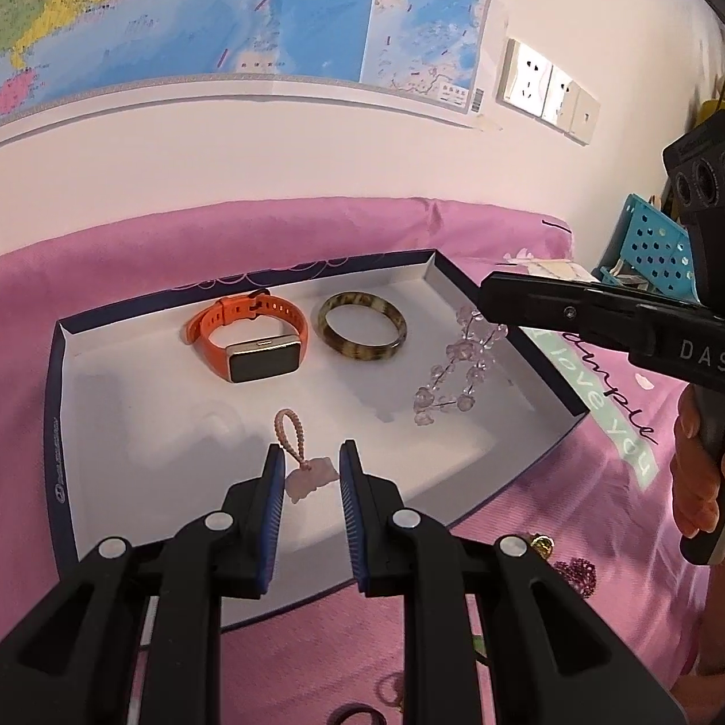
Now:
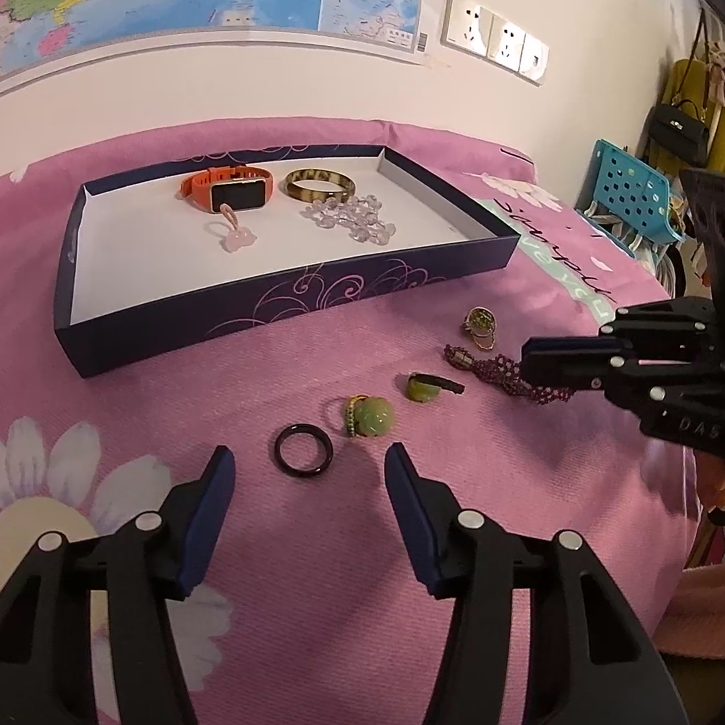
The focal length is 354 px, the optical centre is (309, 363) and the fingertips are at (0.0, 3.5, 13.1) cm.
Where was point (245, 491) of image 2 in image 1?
out of view
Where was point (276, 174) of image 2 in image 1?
[308, 307]
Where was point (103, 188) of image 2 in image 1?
[86, 325]
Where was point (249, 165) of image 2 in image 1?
[273, 292]
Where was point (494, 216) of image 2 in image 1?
[562, 377]
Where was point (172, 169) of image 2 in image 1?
[174, 299]
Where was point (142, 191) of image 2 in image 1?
[135, 328]
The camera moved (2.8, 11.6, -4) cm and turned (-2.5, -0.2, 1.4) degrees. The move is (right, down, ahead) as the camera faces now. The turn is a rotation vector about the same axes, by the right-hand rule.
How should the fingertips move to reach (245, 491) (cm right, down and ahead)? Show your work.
In image 1: out of view, so can't triangulate
Depth by eye ≈ 12.1 cm
Right of the camera ≈ -2.3 cm
Down from the camera ≈ 4.6 cm
Offset = (right, down, depth) - fingertips = (-2.3, 4.6, 12.1) - (0.0, 3.5, 13.1) = (-2.3, 1.1, -1.0) cm
Between the fingers? maybe
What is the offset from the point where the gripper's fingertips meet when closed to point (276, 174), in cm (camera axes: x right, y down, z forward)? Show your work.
In image 1: (308, 307)
Lens distortion: too large to triangulate
Depth by eye ≈ 28.4 cm
Right of the camera ≈ -3.0 cm
Down from the camera ≈ -16.9 cm
Offset = (right, down, depth) - fingertips = (-3.0, -16.9, 28.4) - (0.0, 3.5, 13.1) = (-3.0, -20.4, 15.3) cm
Between the fingers? no
